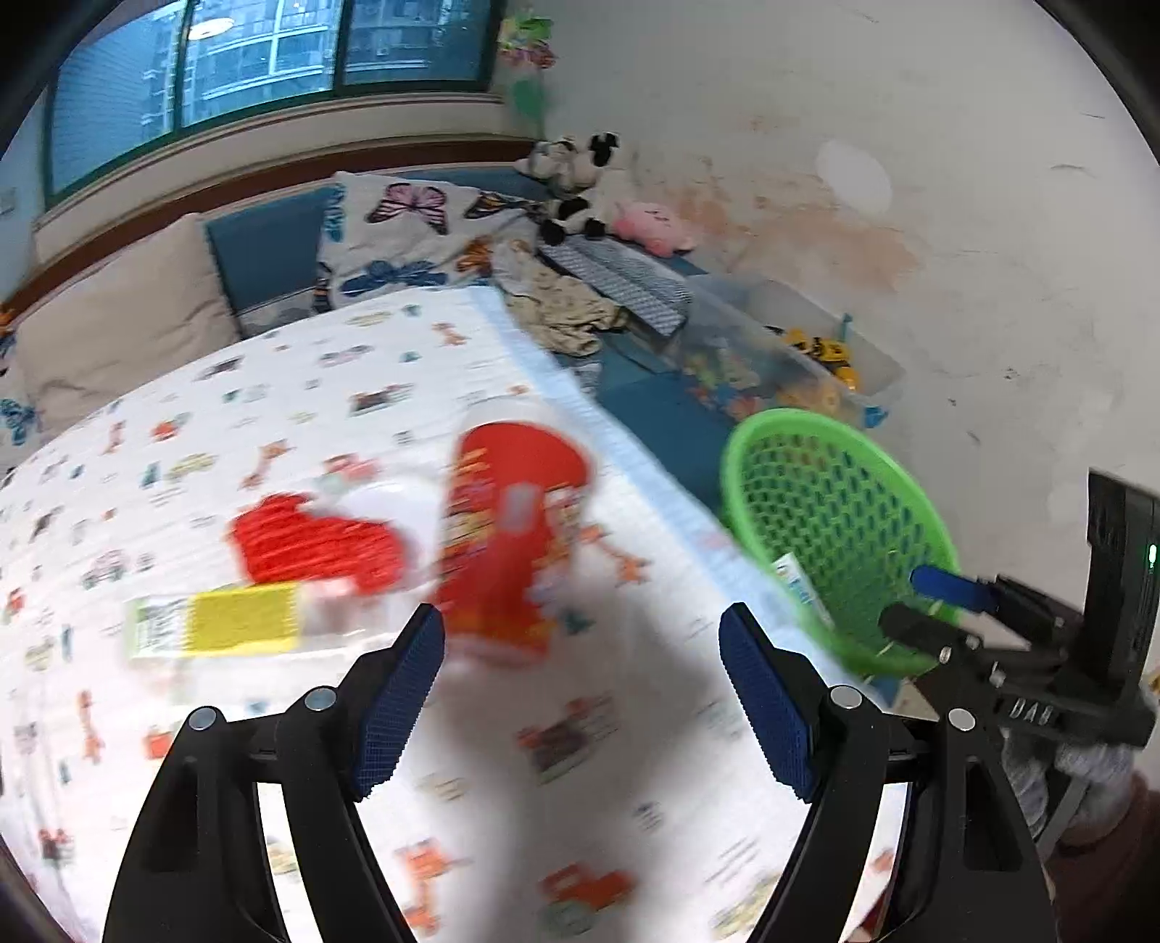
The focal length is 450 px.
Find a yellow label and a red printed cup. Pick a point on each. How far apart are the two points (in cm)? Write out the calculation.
Yellow label: at (255, 620), depth ≈ 14.7 cm
Red printed cup: at (521, 476), depth ≈ 20.1 cm
Difference in the image plane ≈ 12.6 cm
Depth difference = 20.1 - 14.7 = 5.4 cm
Distance = sqrt(difference in the image plane^2 + depth difference^2) = sqrt(12.6^2 + 5.4^2) = 13.7 cm
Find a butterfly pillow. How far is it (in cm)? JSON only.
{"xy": [392, 233], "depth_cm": 86.8}
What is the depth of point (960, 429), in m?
0.67
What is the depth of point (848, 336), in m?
0.80
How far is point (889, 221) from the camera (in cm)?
61.9
